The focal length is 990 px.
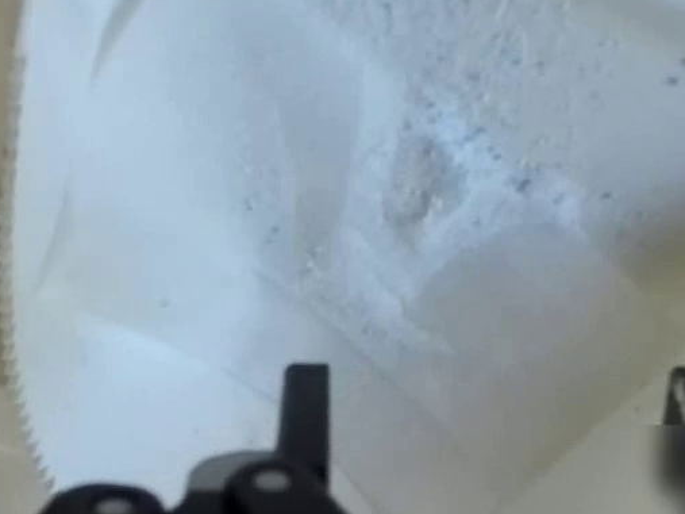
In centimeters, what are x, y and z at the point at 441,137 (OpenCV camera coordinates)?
(2.4, -2.9, 24.2)

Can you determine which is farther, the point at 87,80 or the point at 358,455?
the point at 358,455

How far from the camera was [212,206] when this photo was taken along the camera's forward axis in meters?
0.256

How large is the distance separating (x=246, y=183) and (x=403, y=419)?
0.282 ft

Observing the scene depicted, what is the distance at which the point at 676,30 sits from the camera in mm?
220

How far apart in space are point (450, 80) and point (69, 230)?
0.093 meters

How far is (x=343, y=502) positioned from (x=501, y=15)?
5.50 inches

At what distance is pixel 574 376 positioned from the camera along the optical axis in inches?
10.70

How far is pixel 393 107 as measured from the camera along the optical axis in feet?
0.780

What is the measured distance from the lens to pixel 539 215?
0.257 metres

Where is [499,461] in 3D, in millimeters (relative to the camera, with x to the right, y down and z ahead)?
(43, 56, 271)

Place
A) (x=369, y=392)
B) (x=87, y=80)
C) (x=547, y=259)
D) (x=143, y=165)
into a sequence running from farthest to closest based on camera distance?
1. (x=369, y=392)
2. (x=547, y=259)
3. (x=143, y=165)
4. (x=87, y=80)

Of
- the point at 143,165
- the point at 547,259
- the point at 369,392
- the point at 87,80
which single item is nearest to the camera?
the point at 87,80

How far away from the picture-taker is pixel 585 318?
27.3cm

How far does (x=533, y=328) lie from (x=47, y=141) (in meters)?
0.144

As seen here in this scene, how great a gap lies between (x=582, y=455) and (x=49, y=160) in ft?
0.502

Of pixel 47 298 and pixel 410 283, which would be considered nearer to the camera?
pixel 47 298

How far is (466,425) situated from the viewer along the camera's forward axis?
0.282 metres

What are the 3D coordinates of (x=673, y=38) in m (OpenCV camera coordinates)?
(0.072, -0.047, 0.222)

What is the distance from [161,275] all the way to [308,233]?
40mm

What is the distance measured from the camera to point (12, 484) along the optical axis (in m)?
0.358

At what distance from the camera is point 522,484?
0.867 ft
